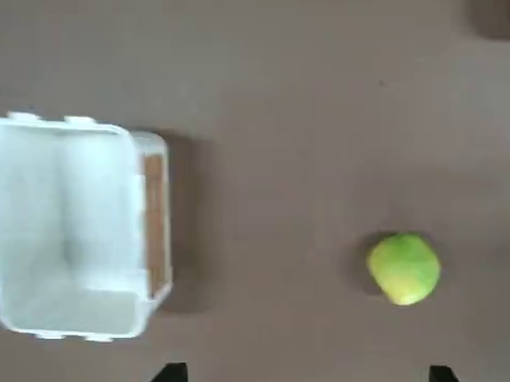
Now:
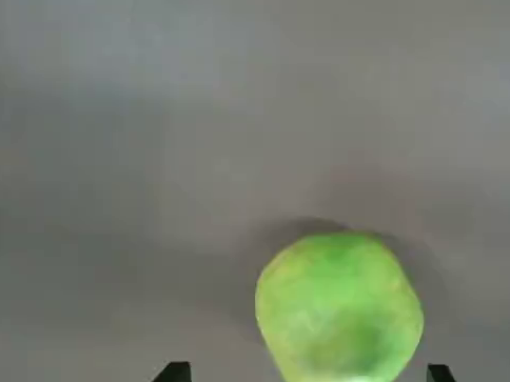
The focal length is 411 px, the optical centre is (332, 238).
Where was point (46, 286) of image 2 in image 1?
[263, 286]
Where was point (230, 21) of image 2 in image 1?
[335, 157]
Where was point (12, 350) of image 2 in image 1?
[247, 321]
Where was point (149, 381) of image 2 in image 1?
[314, 323]
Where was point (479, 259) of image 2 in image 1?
[457, 234]
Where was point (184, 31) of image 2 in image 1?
[316, 164]
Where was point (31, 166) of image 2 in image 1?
[254, 232]
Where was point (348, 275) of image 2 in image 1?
[406, 249]
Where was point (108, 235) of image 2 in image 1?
[290, 256]
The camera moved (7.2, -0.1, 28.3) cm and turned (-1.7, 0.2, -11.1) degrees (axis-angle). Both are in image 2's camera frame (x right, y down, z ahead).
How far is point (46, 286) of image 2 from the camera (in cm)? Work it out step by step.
In image 1: (263, 286)
Lens distortion: small
Without the rotation = (263, 286) rotated by (1.7, -0.2, 11.1) degrees = (255, 260)
Disparity in x = 255 - 46 = 209 px
Pixels from centre = 255 - 332 = -77 px
Depth = (focal length * move right - pixels from centre * move ahead) / disparity = (411 * 7.2 - (-77) * 28.3) / 209 = (2959.2 - (-2179.1)) / 209 = 5138.3 / 209 = 24.6 cm
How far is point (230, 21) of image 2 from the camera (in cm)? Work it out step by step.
In image 1: (335, 157)
Lens distortion: small
Without the rotation = (335, 157) rotated by (1.7, -0.2, 11.1) degrees = (350, 146)
Disparity in y = 146 - 21 = 125 px
Pixels from centre = 146 - 238 = -92 px
Depth = (focal length * move down - pixels from centre * move ahead) / disparity = (411 * (-0.1) - (-92) * 28.3) / 125 = (-41.1 - (-2603.6)) / 125 = 2562.5 / 125 = 20.5 cm
